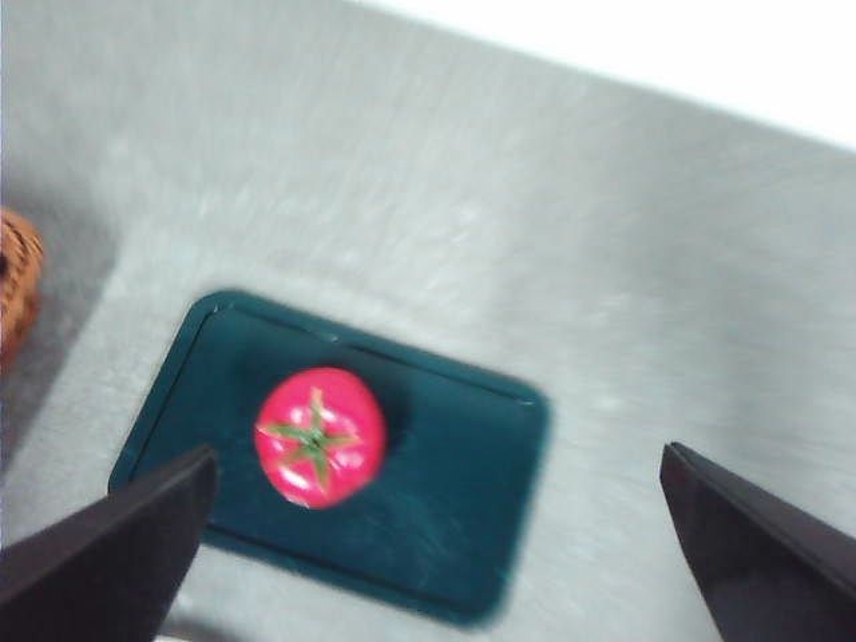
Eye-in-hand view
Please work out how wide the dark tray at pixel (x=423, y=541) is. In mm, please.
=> About 157 mm.
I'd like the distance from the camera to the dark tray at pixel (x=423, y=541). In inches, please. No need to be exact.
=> Approximately 15 in.
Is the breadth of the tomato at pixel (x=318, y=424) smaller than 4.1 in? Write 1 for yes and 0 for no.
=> 1
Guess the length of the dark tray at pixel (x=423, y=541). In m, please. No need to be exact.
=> Looks like 0.26 m.
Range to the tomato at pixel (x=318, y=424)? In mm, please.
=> Close to 343 mm.
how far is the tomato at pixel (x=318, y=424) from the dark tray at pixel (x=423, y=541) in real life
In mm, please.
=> Around 111 mm, point to point.
